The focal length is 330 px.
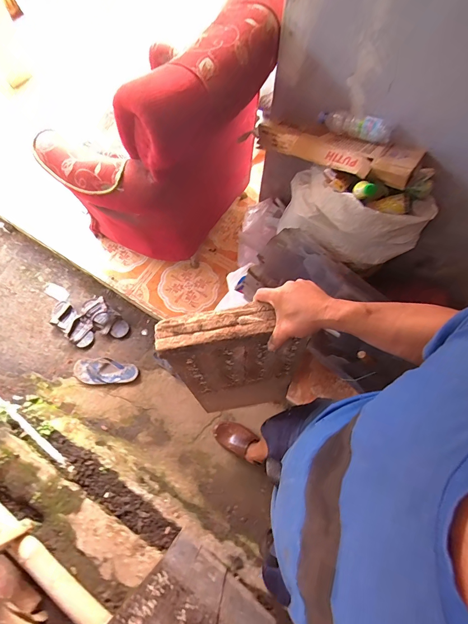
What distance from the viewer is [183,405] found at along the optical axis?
1.369 meters

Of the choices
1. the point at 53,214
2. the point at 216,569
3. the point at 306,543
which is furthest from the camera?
the point at 53,214

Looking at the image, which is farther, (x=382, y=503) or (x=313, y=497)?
(x=313, y=497)

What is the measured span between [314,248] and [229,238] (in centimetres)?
66.0

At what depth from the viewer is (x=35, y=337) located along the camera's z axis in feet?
5.025

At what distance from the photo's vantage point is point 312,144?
1.011 metres

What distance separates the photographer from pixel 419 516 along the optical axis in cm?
21.4

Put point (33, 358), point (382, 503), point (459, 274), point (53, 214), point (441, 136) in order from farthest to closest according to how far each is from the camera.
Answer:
point (53, 214)
point (33, 358)
point (459, 274)
point (441, 136)
point (382, 503)

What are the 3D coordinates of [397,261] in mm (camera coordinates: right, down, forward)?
(637, -195, 1278)

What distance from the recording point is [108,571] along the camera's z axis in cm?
107.3

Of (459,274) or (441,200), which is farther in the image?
(459,274)

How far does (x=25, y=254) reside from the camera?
5.668 ft

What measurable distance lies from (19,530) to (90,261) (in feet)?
3.597

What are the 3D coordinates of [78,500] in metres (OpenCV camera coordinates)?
(-0.557, 0.673, 1.173)

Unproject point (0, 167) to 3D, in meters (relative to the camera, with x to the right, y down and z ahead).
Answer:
(-1.298, -0.806, 1.828)

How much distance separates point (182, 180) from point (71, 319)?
821mm

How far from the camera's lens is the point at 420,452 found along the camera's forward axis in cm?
23.8

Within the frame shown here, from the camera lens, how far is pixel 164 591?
646 mm

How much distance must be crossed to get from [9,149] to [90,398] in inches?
63.66

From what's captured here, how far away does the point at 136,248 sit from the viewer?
5.033ft

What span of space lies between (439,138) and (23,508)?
6.184 feet

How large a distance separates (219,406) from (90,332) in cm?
75.7

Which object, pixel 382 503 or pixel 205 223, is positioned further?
pixel 205 223
